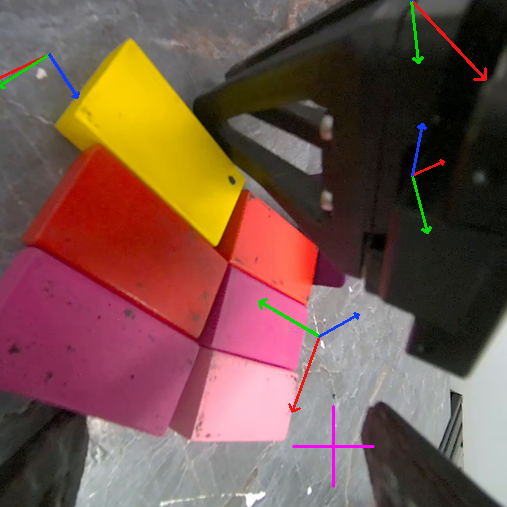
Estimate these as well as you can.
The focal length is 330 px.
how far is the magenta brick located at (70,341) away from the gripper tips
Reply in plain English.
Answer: Distance from the fingertips to the magenta brick located at (70,341): 0.047 meters.
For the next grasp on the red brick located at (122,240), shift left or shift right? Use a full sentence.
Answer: Relative to the gripper, the red brick located at (122,240) is on the left.
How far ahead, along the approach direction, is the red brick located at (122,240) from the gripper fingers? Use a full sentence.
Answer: Moving straight along its axis, the tool tip reaches the level of the red brick located at (122,240) after 0.019 meters.
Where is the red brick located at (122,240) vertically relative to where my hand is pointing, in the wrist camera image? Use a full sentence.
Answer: Looking through the wrist camera, the vertical separation between the gripper's forward line and the red brick located at (122,240) is 0.045 meters up.
